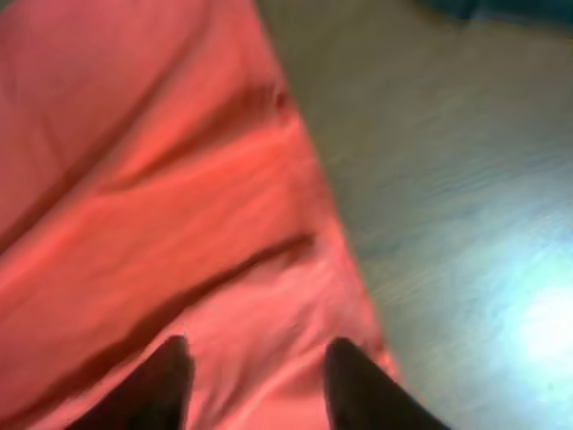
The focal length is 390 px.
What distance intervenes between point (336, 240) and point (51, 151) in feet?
0.62

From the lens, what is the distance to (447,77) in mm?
220

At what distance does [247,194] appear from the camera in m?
0.23

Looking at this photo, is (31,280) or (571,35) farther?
(31,280)

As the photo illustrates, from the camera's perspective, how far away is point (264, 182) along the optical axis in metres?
0.23

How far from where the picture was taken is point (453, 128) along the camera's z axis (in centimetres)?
22.5

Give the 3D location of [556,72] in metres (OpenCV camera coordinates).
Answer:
(0.144, -0.076, 0.217)

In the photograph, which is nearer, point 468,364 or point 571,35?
point 571,35

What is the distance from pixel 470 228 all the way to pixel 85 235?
238 millimetres

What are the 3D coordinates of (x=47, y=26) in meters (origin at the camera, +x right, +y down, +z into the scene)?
(-0.146, -0.115, 0.223)

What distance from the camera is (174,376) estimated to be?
3.09 inches

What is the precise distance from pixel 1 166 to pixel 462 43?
0.951ft

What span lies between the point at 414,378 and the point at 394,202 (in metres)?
0.11

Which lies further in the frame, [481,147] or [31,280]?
[31,280]

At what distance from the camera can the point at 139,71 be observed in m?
0.23

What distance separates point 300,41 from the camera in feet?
0.72

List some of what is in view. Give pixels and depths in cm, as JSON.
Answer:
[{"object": "cloth", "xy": [93, 204], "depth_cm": 23.8}]

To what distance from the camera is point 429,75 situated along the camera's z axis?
0.22 metres
